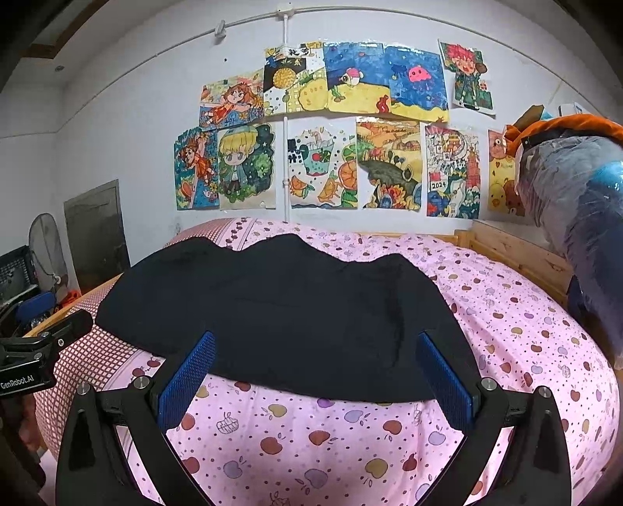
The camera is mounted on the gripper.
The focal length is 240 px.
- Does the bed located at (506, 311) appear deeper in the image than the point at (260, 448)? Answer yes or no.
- yes
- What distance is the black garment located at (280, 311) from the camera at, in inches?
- roughly 12.6 inches
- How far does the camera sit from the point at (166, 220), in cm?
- roughly 101.4 centimetres
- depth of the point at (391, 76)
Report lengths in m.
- roughly 0.703 metres
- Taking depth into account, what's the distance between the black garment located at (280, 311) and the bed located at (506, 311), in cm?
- roughly 36.3 centimetres
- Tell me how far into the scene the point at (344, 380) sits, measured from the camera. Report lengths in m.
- roughly 0.214 metres
